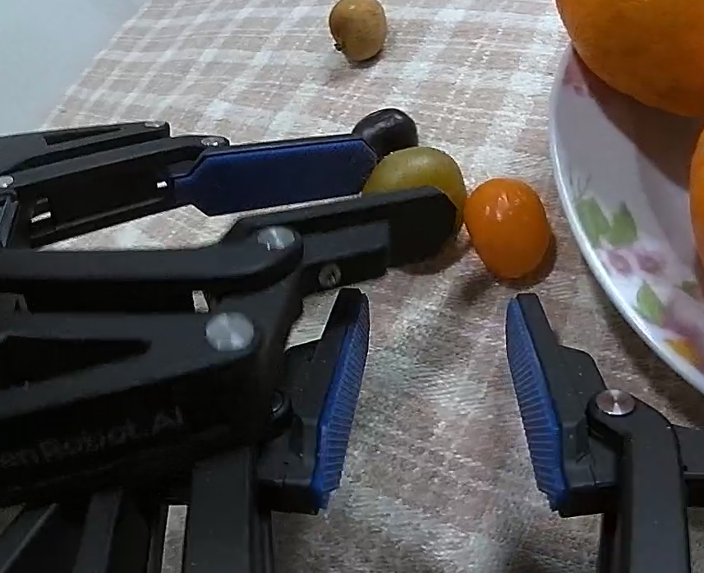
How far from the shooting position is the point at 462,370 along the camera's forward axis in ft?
0.455

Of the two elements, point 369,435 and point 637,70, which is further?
point 369,435

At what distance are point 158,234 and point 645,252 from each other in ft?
0.629

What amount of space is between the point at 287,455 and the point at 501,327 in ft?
0.268

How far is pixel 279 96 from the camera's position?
0.737ft

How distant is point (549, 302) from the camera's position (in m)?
0.136

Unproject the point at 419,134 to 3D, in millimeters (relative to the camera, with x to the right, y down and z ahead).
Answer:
(25, -56, 181)

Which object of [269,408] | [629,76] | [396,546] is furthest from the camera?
[396,546]

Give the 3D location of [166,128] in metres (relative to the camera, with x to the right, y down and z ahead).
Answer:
(-0.059, -0.046, 0.145)

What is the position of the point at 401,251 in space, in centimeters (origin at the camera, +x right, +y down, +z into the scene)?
(1.2, -0.8, 12.0)

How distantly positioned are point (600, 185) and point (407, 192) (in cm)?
4.9

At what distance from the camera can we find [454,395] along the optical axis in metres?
0.136

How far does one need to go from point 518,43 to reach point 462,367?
0.134m

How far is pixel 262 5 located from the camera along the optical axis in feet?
0.910

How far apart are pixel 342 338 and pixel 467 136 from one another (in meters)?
0.102

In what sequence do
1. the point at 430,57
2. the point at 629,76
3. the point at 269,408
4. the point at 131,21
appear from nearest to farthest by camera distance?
the point at 269,408 → the point at 629,76 → the point at 430,57 → the point at 131,21

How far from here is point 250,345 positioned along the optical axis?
0.071 metres

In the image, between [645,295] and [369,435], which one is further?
[369,435]

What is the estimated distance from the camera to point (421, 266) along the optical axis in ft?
0.517

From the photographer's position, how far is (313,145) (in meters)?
0.138

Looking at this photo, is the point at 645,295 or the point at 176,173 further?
the point at 176,173

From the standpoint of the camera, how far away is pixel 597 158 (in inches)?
4.62

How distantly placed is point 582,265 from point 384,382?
0.066 m
